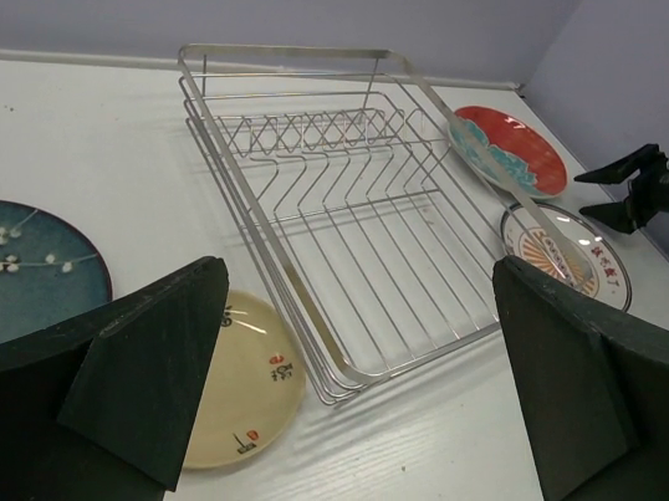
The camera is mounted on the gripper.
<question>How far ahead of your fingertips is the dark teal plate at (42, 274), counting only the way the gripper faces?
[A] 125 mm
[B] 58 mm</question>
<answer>[A] 125 mm</answer>
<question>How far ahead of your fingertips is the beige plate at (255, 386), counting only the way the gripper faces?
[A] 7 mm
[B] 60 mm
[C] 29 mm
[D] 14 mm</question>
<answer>[B] 60 mm</answer>
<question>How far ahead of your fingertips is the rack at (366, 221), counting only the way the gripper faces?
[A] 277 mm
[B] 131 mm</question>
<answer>[A] 277 mm</answer>
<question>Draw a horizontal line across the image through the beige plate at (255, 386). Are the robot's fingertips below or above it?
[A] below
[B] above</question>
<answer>[B] above</answer>
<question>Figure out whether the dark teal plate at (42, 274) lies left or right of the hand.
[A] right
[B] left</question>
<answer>[B] left</answer>
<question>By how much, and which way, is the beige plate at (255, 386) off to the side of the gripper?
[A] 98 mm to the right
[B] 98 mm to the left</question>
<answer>[B] 98 mm to the left</answer>
